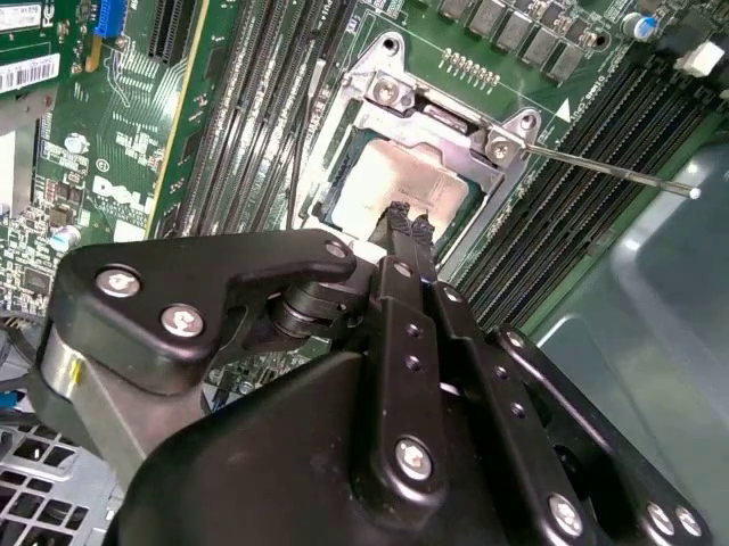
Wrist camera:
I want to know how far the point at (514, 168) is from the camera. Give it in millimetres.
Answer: 170mm
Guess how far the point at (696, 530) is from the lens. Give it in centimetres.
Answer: 8.0cm
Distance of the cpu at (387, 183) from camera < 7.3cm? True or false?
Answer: false
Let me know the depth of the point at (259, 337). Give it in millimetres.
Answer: 103mm
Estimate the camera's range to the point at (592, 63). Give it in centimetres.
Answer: 15.1cm
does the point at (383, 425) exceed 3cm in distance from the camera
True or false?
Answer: true
